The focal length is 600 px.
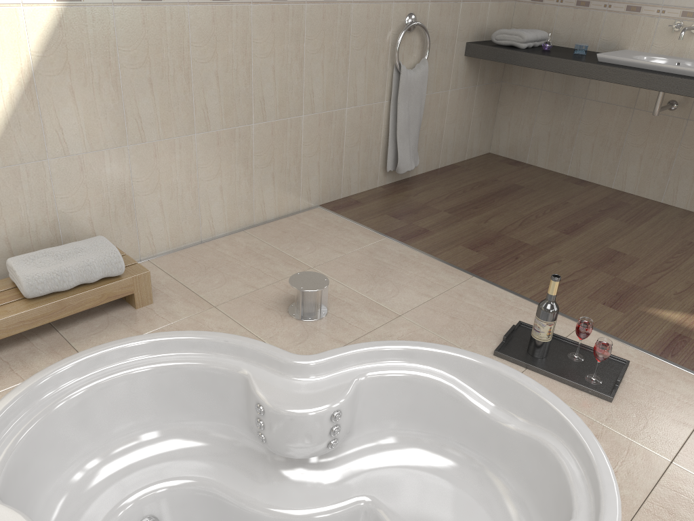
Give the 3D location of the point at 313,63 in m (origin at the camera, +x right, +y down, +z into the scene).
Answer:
(-0.16, -0.94, 2.86)

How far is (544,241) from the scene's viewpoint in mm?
2995

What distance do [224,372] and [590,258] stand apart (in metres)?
1.81

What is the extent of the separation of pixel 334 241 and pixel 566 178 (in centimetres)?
188

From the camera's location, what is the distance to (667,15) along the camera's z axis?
331 centimetres

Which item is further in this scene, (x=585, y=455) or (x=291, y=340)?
(x=291, y=340)

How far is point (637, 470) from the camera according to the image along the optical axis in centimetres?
166

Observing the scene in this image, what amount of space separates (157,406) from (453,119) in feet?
8.63

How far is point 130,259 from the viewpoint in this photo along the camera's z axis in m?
2.28

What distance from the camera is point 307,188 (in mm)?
3137

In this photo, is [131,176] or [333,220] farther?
[333,220]

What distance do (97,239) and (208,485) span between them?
3.14 feet

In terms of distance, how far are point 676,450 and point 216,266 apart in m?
1.80

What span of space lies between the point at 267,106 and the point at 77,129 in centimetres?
87

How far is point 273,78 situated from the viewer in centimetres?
272

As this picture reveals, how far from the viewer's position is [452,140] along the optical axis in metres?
3.95

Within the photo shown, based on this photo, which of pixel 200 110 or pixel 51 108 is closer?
pixel 51 108

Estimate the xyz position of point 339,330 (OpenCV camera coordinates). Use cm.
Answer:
(-3, 25, 218)

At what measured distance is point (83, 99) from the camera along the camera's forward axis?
7.07ft

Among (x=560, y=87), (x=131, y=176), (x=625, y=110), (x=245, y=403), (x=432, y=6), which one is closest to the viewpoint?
(x=245, y=403)

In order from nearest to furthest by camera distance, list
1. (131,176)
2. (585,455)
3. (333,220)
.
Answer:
(585,455)
(131,176)
(333,220)

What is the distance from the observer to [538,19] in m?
3.82

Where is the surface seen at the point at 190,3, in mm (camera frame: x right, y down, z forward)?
(-603, -989, 2310)
